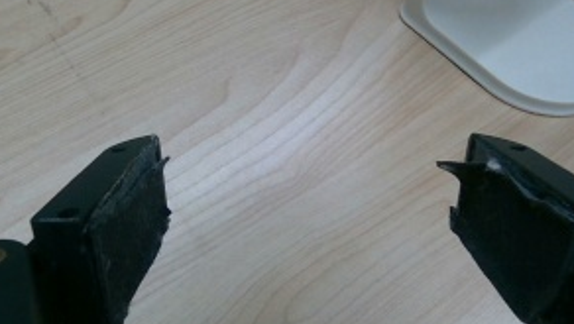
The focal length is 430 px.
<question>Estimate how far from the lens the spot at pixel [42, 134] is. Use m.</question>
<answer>approximately 0.232 metres</answer>
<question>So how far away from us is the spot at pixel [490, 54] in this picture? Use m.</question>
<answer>approximately 0.266 metres</answer>
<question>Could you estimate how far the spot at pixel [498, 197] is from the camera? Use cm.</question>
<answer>approximately 9.2 centimetres</answer>
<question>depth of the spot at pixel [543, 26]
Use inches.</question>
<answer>approximately 11.0 inches</answer>
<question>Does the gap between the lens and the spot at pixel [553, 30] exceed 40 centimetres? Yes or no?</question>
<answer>no</answer>
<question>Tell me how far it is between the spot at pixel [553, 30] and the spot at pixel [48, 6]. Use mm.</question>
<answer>approximately 330 millimetres</answer>
